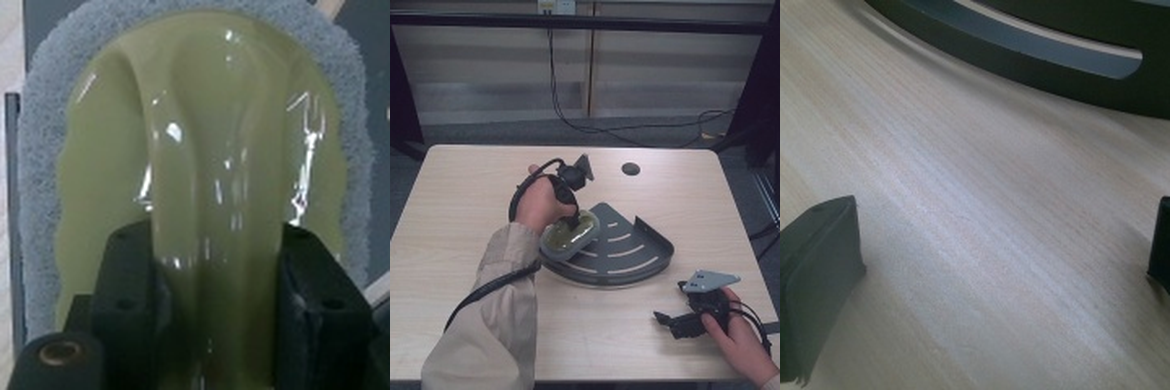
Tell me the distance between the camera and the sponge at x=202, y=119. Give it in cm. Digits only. 9.3
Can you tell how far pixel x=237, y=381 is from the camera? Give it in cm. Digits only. 9.2
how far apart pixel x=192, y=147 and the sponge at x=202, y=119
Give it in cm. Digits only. 0.5
